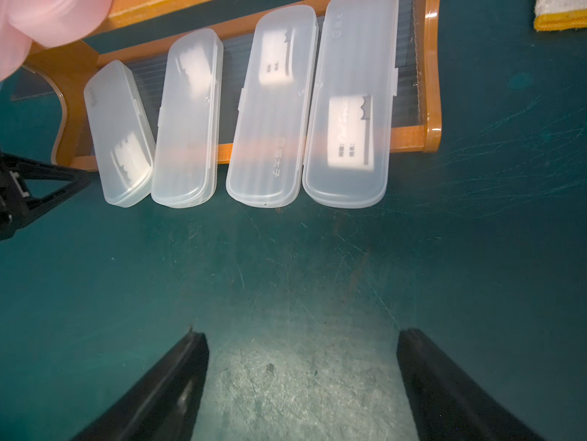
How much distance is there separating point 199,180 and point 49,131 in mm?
386

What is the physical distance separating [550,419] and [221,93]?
423mm

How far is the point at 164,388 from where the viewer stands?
7.5 centimetres

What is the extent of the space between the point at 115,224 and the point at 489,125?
0.447m

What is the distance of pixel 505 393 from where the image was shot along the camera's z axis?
18.6 centimetres

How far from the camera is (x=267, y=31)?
281 millimetres

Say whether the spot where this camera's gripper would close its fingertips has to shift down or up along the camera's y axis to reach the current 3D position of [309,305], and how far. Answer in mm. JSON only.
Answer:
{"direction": "down", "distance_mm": 27}

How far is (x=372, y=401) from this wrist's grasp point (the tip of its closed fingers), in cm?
15.9

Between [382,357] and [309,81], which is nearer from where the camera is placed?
[382,357]

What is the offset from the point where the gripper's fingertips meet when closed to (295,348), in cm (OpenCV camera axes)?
(-0.4, 6.4, 14.1)

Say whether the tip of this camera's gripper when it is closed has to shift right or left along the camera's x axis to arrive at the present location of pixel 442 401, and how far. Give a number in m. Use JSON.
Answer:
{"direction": "right", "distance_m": 0.037}

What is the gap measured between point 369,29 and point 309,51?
6.2 centimetres

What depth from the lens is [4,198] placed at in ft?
0.778

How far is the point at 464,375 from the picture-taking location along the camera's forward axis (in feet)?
0.228

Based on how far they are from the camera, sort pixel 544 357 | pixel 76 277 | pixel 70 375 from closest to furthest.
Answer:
1. pixel 544 357
2. pixel 70 375
3. pixel 76 277

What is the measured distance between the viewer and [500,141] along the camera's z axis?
0.220m

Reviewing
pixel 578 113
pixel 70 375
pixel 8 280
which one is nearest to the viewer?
pixel 578 113

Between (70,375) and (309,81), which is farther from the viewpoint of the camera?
(70,375)

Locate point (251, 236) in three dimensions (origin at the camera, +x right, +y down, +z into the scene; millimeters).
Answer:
(-46, 16, 276)

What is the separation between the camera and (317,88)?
240mm

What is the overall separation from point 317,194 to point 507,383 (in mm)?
197

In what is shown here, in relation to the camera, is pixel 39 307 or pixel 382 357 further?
pixel 39 307

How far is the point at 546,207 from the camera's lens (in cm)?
20.1

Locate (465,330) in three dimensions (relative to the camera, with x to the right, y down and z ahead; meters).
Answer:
(0.140, 0.083, 0.201)

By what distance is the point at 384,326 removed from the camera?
0.219 meters

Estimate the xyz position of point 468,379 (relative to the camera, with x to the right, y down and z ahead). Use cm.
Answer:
(4.8, 4.1, 6.8)

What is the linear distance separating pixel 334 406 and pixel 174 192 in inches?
9.88
